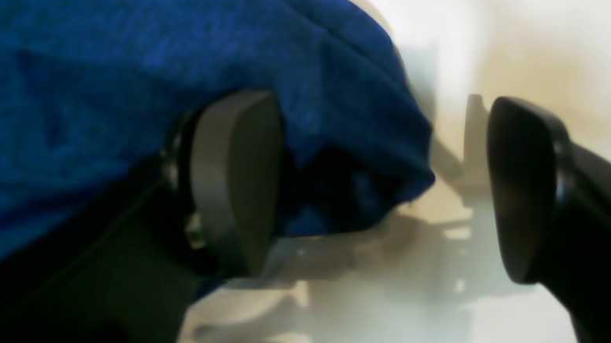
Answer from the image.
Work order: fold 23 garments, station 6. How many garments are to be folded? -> The work order calls for 23 garments to be folded.
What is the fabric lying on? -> The fabric is lying on a pale, smooth surface.
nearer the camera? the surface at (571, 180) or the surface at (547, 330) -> The surface at (571, 180).
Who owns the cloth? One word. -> Unknown
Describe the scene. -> A crumpled piece of dark blue fabric lies on a pale, brightly lit surface. Two dark gripper fingers, blurred and close to the camera, are visible on either side of the view. Soft shadows fall across the surface.
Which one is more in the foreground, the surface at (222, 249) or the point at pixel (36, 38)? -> The surface at (222, 249).
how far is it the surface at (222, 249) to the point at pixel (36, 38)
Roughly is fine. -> 3 inches.
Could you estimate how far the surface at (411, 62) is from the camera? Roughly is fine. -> 5 inches.
